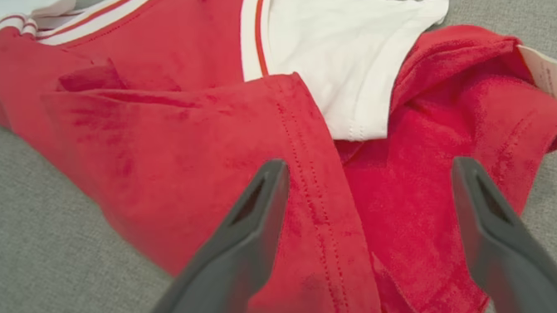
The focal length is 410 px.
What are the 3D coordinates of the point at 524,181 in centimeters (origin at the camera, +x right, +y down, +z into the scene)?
(9.2, 1.0, 14.1)

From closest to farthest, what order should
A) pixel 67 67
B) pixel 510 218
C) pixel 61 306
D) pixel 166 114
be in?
pixel 510 218
pixel 166 114
pixel 61 306
pixel 67 67

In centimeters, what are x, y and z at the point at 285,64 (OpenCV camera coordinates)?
(0.5, -5.1, 23.0)

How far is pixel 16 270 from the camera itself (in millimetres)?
233

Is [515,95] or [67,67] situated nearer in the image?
[515,95]

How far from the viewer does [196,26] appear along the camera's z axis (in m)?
0.254

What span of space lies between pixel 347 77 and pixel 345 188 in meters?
0.067

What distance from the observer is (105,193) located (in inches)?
6.76

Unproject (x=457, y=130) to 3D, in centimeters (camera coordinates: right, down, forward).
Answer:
(8.8, -1.2, 19.0)

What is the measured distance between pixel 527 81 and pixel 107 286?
21.9cm

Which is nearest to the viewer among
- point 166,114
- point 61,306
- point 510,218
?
point 510,218

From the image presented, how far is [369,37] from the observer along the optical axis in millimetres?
214

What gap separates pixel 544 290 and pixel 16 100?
256mm

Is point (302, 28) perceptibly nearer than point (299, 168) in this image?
No

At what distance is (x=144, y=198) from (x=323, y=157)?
2.78 inches

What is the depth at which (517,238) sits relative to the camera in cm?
7.4

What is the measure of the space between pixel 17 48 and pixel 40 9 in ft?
0.183

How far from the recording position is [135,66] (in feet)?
0.784

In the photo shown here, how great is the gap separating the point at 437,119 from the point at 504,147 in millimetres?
50

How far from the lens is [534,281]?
0.219 feet

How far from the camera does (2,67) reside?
0.255 metres

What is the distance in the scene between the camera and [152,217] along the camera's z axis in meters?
0.169
